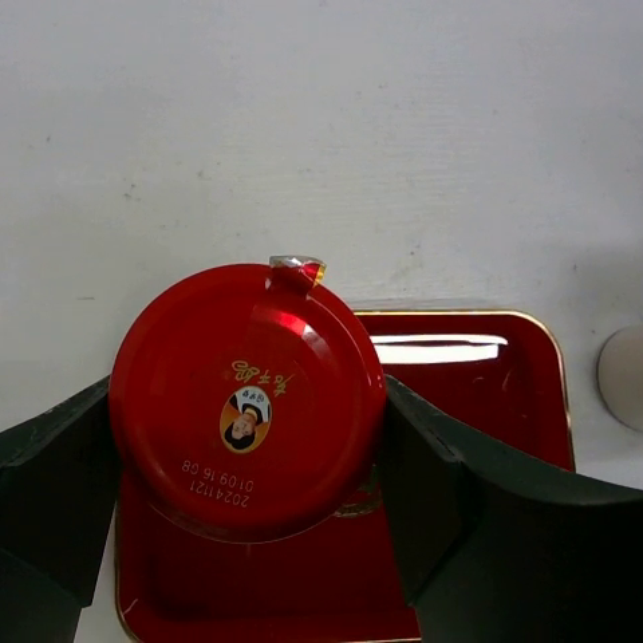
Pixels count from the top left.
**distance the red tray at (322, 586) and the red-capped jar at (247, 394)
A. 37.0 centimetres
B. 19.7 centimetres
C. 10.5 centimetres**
B

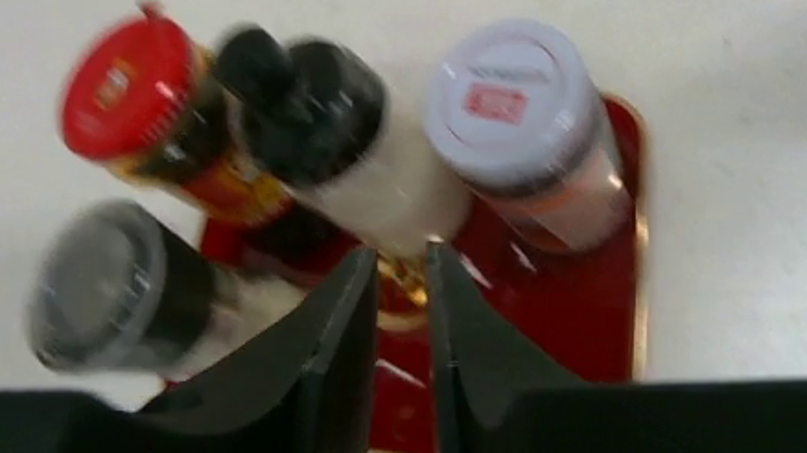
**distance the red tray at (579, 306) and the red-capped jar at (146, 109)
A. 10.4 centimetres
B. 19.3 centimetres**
B

